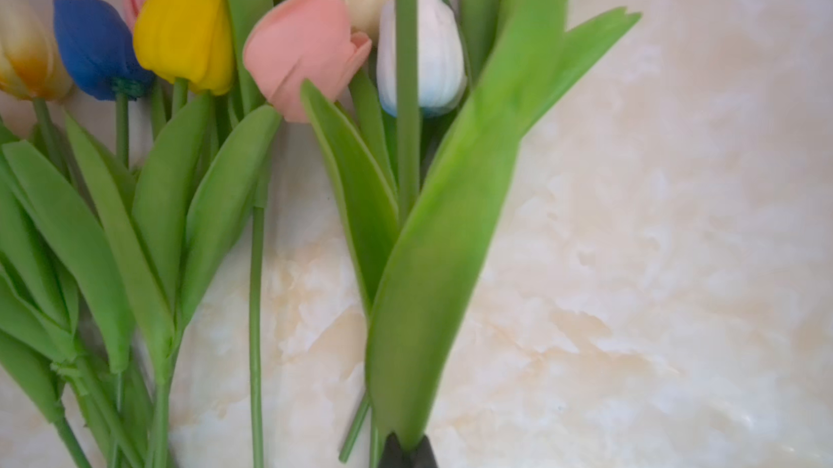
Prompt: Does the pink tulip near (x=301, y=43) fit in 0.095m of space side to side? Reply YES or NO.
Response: YES

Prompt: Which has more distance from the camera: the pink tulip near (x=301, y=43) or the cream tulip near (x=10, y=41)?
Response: The cream tulip

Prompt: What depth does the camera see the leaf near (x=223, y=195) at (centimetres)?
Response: 13.6cm

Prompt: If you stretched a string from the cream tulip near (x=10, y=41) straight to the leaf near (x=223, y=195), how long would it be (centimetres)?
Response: 13.3cm

